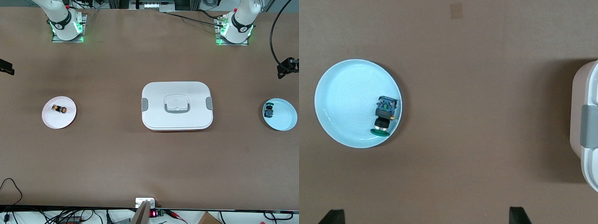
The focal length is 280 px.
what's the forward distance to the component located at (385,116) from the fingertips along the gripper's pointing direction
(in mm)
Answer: ~392 millimetres
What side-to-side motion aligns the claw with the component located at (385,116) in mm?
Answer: 113 millimetres to the left
